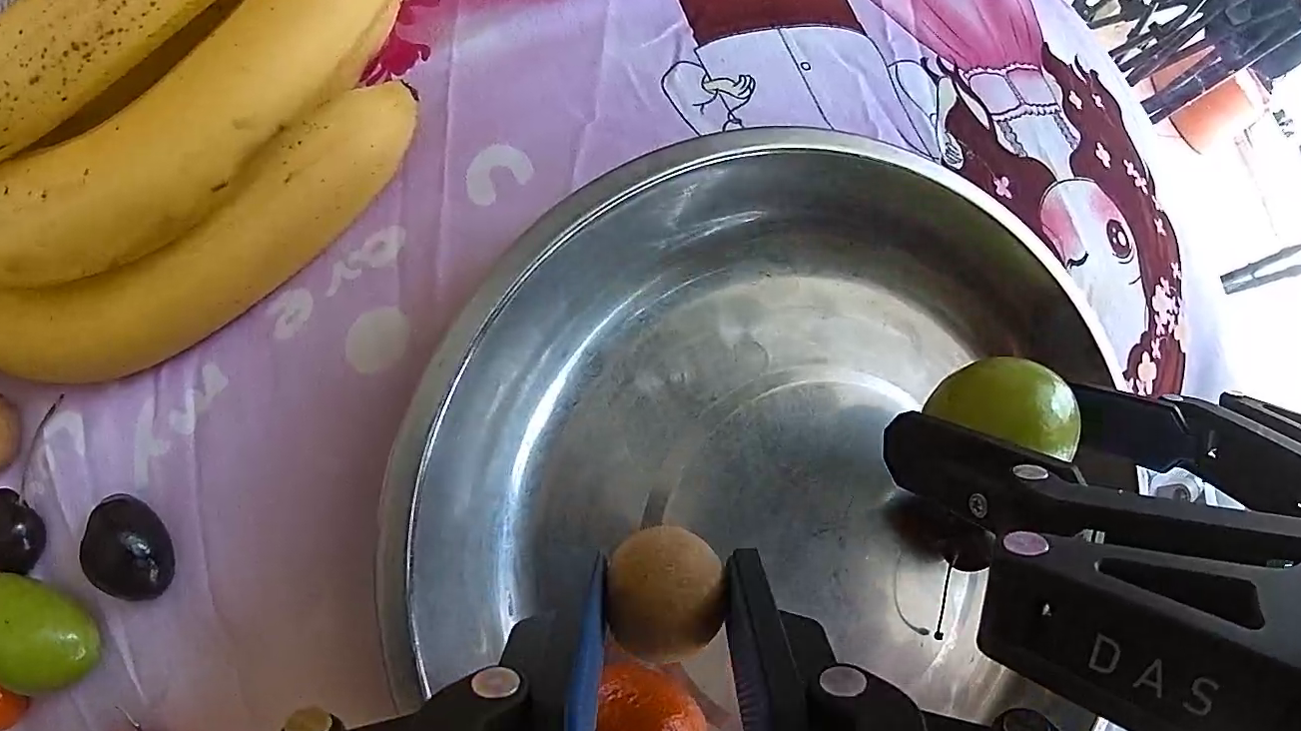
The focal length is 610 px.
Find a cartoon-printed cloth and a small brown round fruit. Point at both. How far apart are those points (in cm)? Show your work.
Cartoon-printed cloth: at (598, 10), depth ≈ 18.4 cm
Small brown round fruit: at (664, 573), depth ≈ 10.9 cm
Difference across the image ≈ 17.3 cm
Depth difference = 18.4 - 10.9 = 7.5 cm
Distance = sqrt(difference across the image^2 + depth difference^2) = sqrt(17.3^2 + 7.5^2) = 18.9 cm
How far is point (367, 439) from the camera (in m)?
0.146
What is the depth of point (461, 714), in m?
0.067
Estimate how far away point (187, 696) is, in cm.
12.2
